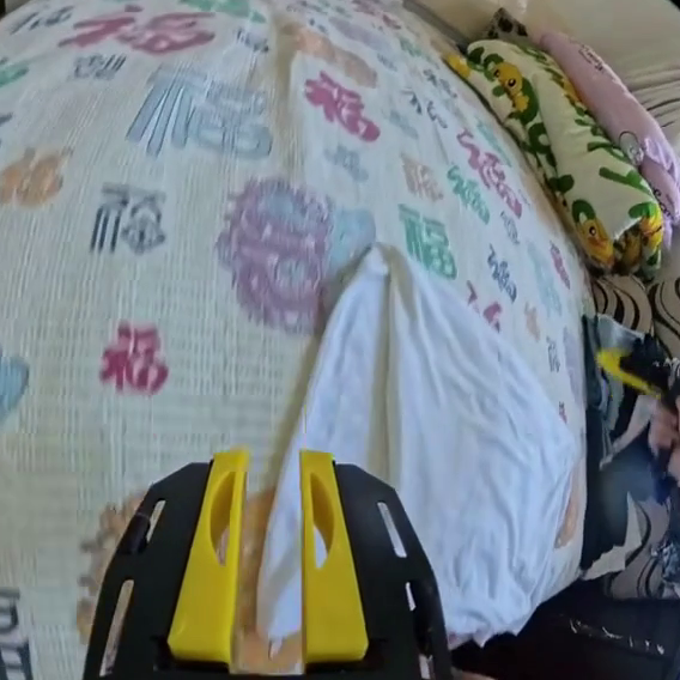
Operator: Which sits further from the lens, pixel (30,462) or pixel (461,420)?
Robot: Pixel (461,420)
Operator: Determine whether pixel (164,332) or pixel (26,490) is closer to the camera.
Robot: Pixel (26,490)
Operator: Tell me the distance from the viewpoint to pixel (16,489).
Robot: 5.7 inches
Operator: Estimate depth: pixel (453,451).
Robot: 14.9 inches
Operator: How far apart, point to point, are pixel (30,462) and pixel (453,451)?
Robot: 16.6 inches
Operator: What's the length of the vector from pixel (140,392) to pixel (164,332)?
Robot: 2.1 inches
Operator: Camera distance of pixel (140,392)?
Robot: 8.8 inches
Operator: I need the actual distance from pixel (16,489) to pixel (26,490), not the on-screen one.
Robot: 0.4 inches
